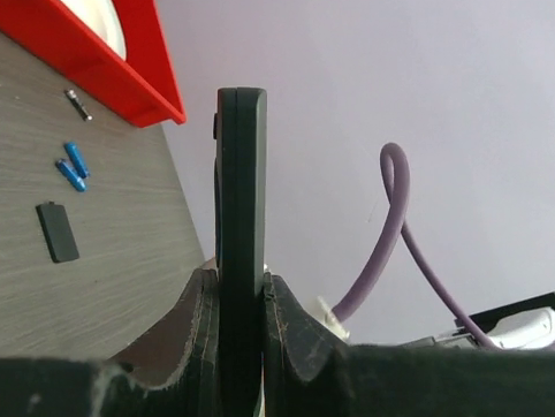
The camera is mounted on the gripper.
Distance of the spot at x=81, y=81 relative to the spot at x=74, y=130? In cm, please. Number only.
7.2
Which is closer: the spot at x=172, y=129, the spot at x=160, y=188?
spot at x=160, y=188
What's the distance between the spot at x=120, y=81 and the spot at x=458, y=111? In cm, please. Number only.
57.7
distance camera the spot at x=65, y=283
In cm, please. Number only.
40.7
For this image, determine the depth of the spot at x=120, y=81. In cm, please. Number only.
56.1
